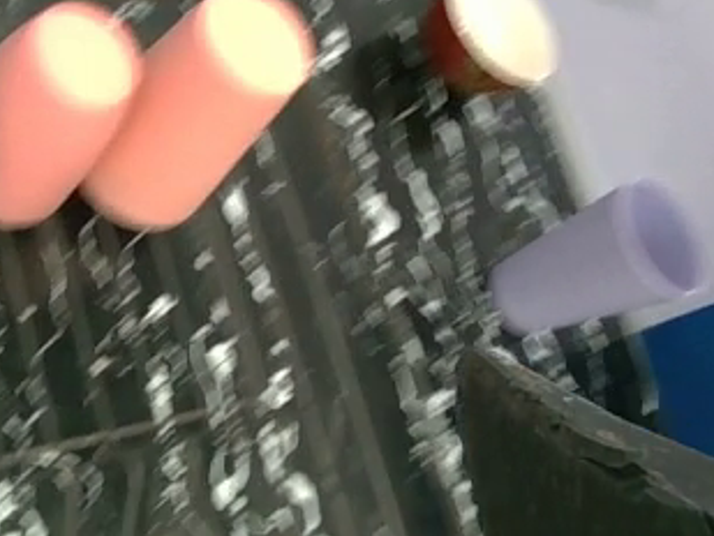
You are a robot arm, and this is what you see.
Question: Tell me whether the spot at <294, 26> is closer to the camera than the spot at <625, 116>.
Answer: yes

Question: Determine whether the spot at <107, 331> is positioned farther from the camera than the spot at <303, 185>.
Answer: no

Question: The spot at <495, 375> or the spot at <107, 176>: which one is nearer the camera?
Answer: spot at <495, 375>

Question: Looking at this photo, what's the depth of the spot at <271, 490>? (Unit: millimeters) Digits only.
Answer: 521

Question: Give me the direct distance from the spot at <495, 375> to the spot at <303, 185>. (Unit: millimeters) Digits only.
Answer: 498

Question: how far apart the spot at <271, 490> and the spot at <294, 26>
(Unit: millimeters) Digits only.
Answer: 261

